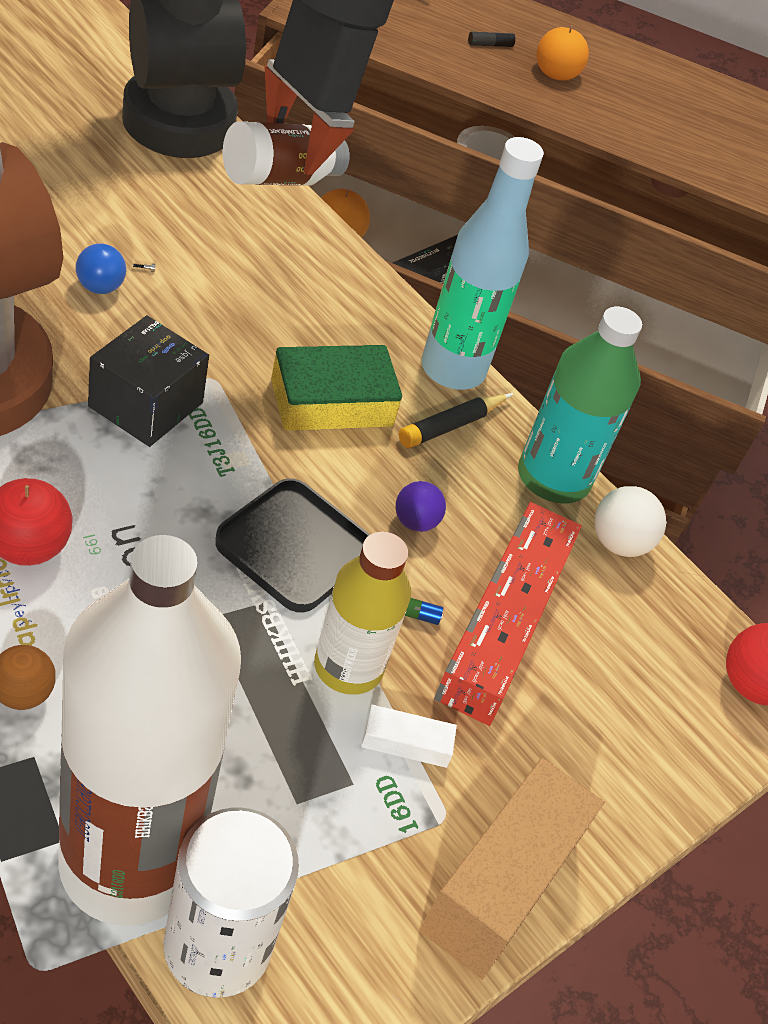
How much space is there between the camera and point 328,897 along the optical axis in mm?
862

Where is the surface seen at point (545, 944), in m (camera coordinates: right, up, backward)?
(0.104, -0.278, -0.870)

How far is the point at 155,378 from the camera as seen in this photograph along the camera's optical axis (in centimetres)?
104.1

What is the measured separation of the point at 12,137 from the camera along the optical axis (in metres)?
1.285

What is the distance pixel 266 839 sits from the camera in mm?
745

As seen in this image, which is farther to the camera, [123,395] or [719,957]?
[719,957]

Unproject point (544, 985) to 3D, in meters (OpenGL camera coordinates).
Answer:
(0.200, -0.590, -1.684)

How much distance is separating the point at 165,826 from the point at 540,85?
1412 mm

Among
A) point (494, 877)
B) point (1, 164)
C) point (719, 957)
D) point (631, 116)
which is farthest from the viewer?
point (631, 116)

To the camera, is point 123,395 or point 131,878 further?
point 123,395

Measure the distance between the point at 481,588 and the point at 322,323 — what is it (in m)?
0.305

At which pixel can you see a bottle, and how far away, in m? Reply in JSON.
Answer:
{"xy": [364, 616], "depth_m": 0.889}

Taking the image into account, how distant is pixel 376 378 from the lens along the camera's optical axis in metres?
1.118

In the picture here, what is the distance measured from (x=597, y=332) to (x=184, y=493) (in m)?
0.340

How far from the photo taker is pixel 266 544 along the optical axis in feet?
3.373

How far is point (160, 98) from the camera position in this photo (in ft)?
4.240

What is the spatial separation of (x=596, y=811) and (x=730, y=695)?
0.692 feet

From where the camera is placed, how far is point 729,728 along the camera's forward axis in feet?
3.304
